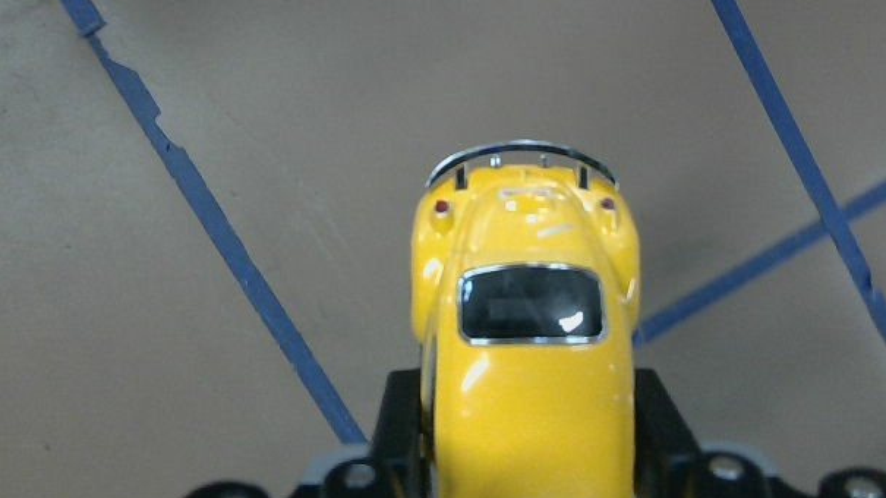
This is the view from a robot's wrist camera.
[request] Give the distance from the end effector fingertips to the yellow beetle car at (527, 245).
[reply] roughly 2.1 inches
